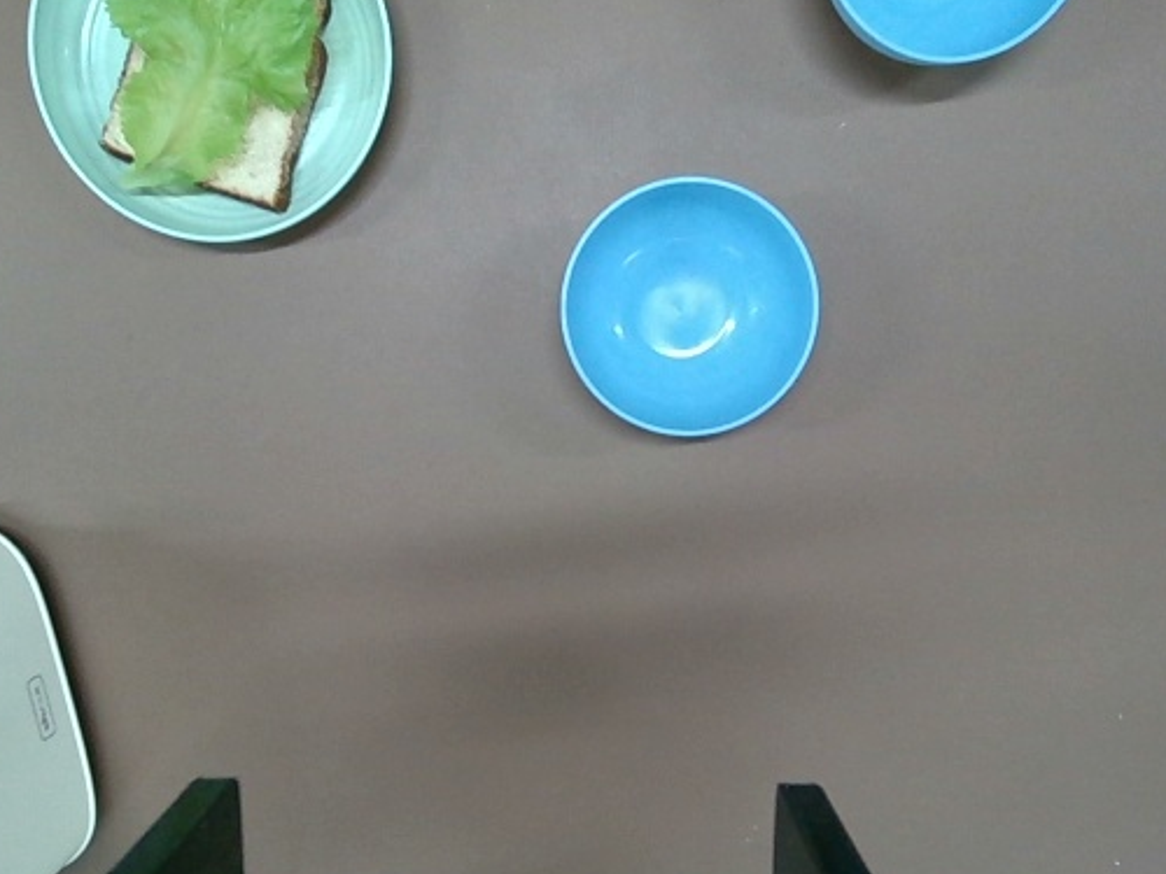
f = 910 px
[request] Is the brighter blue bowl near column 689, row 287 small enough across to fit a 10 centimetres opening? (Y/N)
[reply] N.
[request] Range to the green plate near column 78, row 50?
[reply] About 50.2 centimetres.
